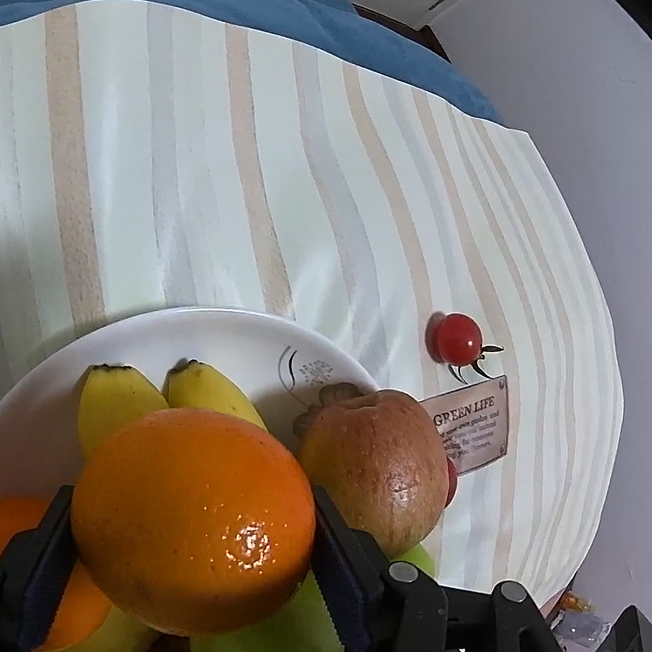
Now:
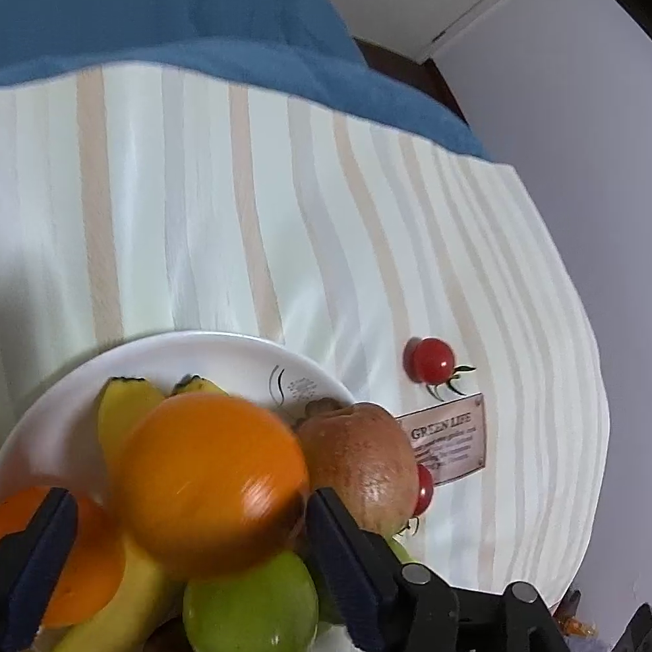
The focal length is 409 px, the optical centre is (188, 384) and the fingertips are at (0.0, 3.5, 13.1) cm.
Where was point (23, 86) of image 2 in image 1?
out of view
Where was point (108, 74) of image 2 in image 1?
[83, 14]
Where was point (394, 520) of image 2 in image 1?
[424, 526]
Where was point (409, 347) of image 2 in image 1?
[432, 323]
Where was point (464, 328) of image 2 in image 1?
[486, 303]
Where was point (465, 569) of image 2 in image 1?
[481, 561]
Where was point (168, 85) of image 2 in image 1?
[154, 25]
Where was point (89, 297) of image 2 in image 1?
[64, 270]
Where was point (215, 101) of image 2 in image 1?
[209, 44]
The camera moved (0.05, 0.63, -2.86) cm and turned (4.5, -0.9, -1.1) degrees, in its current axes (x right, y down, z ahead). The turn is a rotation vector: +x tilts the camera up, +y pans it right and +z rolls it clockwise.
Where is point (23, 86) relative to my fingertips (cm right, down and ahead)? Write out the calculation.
Same point in image 1: out of view, so can't triangulate
Depth by eye: about 13.9 cm
Right of the camera: about -7.6 cm
Down from the camera: about -13.7 cm
From the fingertips = (right, down, depth) - fingertips = (-7.6, -13.7, 13.9) - (0.0, 3.5, 13.1) = (-7.6, -17.2, 0.8) cm
Between the fingers? no
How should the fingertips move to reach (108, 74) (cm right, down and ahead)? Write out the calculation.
Same point in image 1: (83, 14)
Lens distortion: too large to triangulate
Depth by eye: about 14.2 cm
Right of the camera: about -3.6 cm
Down from the camera: about -13.9 cm
From the fingertips = (right, down, depth) - fingertips = (-3.6, -13.9, 14.2) - (0.0, 3.5, 13.1) = (-3.6, -17.4, 1.1) cm
Between the fingers? no
